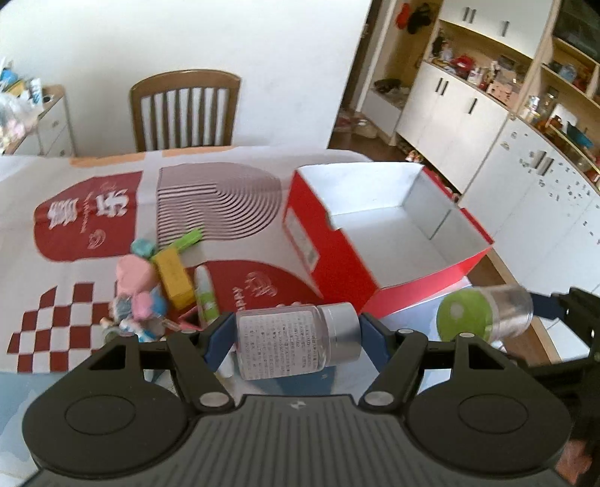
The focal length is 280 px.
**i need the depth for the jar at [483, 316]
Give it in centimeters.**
14.1 cm

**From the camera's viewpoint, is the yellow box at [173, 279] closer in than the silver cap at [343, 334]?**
No

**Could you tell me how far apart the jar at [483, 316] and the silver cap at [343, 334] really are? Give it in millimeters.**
92 mm

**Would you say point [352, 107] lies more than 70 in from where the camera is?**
Yes

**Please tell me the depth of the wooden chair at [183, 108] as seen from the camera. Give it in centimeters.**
102.2 cm

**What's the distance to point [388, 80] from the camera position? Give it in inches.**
101.9 in

